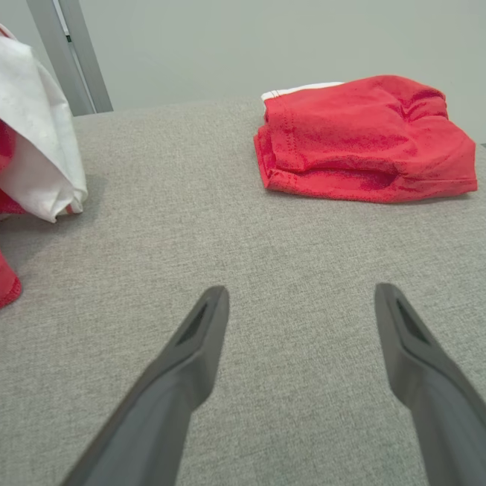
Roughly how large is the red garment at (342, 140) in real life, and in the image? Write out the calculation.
True span ≈ 16.4 cm
Edge pixels: (255, 144), (466, 135)
Span in pixels = √((466 - 255)² + (144 - 135)²) = 211 px
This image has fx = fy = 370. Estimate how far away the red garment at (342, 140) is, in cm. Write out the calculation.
Distance from the camera = focal length · true span / span in pixels = 370 · 16.4 / 211 = 28.8 cm
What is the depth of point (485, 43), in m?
0.795
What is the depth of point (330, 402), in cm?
17.0
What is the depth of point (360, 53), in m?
0.749
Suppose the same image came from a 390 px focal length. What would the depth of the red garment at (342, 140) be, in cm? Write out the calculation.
Distance from the camera = focal length · true span / span in pixels = 390 · 16.4 / 211 = 30.3 cm
